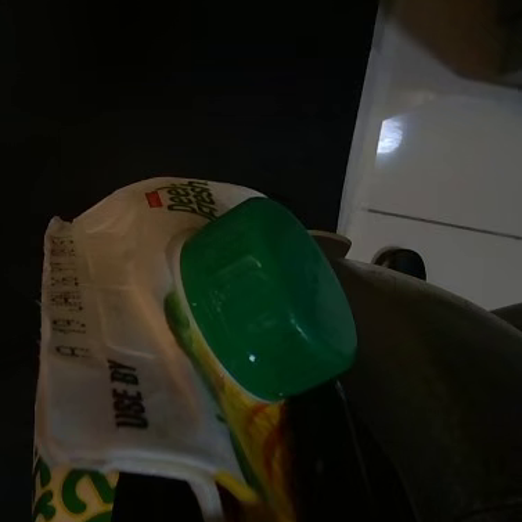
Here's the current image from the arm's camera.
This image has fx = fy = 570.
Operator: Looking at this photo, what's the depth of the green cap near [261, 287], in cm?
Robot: 6.8 centimetres
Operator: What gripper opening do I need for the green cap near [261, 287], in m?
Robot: 0.020 metres
